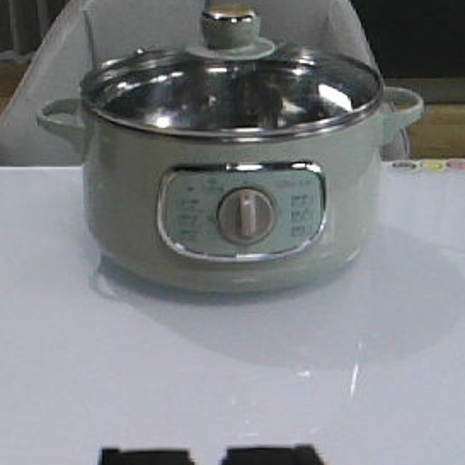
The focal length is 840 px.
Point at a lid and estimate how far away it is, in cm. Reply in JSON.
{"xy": [241, 86], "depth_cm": 63.2}
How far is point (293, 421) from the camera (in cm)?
51.8
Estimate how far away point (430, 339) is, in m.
0.602
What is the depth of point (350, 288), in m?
0.667
